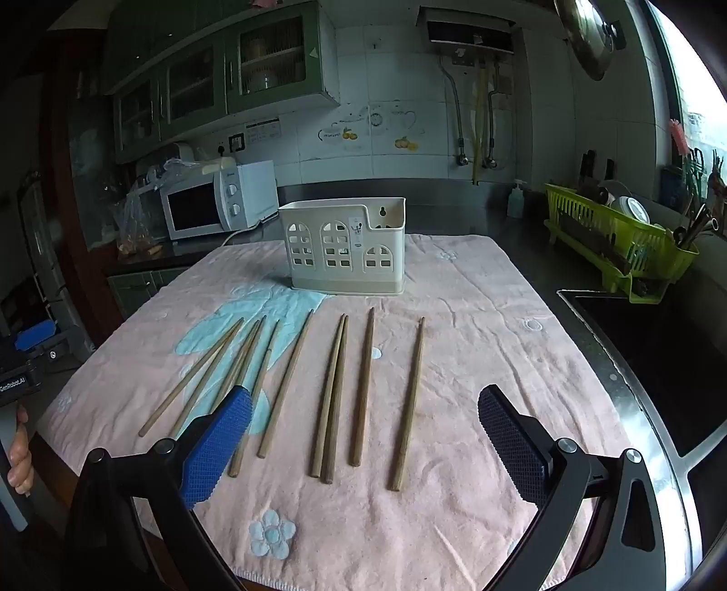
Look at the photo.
- proximity winner the spot at pixel (237, 219) vs the spot at pixel (245, 371): the spot at pixel (245, 371)
- proximity winner the spot at pixel (498, 317) vs the spot at pixel (450, 383): the spot at pixel (450, 383)
- proximity winner the spot at pixel (396, 149) vs the spot at pixel (209, 300): the spot at pixel (209, 300)
- the spot at pixel (602, 273) camera range: 46.9 cm
- the spot at pixel (602, 273) ↔ the spot at pixel (237, 219) distance: 113.1 cm
